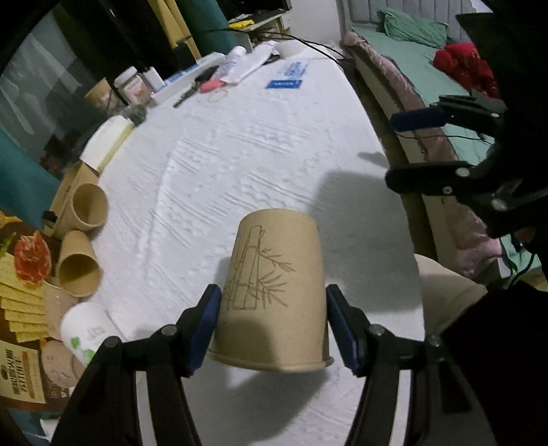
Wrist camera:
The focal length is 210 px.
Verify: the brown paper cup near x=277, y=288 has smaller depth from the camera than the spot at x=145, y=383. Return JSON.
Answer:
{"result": true}
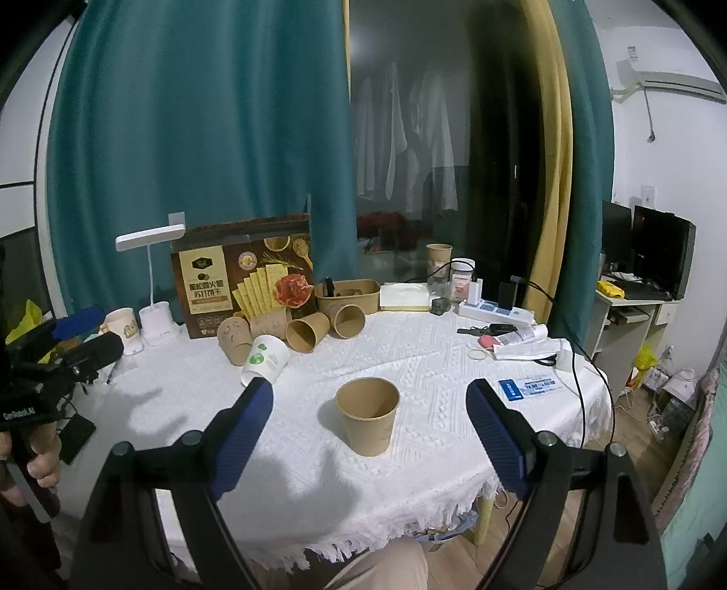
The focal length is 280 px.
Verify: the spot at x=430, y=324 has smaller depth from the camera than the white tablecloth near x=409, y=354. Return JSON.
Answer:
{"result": false}
